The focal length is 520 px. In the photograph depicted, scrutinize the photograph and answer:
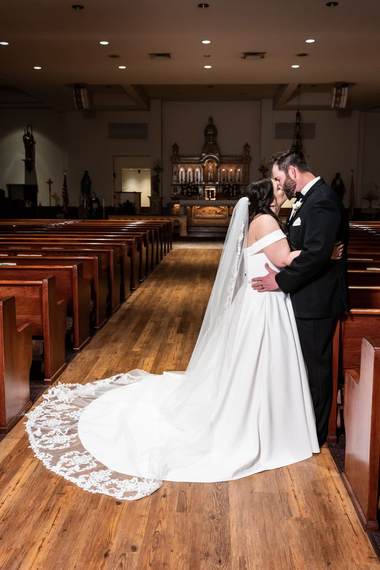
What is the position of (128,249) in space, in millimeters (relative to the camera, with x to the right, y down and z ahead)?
(-835, -489, 7023)

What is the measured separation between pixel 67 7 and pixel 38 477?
290 inches

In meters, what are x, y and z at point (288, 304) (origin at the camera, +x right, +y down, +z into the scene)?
(0.52, 0.10, 2.72)

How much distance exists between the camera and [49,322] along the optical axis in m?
3.62

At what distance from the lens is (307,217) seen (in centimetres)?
255

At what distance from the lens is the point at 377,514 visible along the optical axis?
2107 millimetres

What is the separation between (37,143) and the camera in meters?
19.1

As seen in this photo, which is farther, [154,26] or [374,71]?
[374,71]

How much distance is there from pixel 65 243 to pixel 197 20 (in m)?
4.66

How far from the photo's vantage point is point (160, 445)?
8.67ft

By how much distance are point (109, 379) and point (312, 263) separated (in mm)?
1829

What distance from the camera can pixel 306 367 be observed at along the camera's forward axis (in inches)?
108

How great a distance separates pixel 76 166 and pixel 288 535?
17963mm

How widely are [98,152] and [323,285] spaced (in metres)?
17.2

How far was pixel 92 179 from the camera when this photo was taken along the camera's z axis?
61.5ft

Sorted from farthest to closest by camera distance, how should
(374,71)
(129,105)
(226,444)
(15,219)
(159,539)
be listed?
(129,105), (15,219), (374,71), (226,444), (159,539)

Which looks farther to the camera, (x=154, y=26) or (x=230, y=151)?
(x=230, y=151)

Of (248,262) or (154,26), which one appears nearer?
(248,262)

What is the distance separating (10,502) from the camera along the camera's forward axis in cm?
226

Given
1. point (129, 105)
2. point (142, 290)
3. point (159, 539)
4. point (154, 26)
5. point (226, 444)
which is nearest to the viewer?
point (159, 539)

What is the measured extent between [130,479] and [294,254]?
1.35m

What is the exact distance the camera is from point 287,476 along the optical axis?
2.50 meters

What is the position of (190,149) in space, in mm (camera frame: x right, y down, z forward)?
(21, -4900, 18609)
